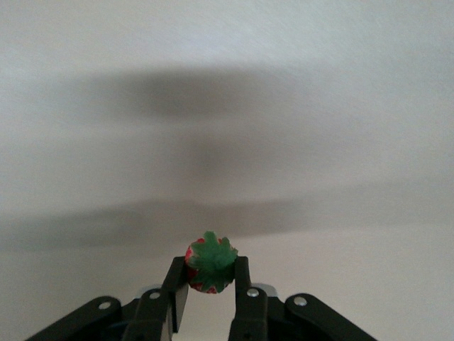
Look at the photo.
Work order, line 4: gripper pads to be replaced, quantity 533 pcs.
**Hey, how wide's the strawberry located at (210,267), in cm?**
2.6

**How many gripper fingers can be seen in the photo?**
There are two gripper fingers.

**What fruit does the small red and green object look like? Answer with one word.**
Strawberry

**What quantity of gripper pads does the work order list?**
The work order lists 533 pcs.

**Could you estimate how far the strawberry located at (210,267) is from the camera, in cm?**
14.1

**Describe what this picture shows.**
A black two-fingered gripper holds a red and green strawberry, probably a toy one, in front of a plain pale surface with soft shadows on it.

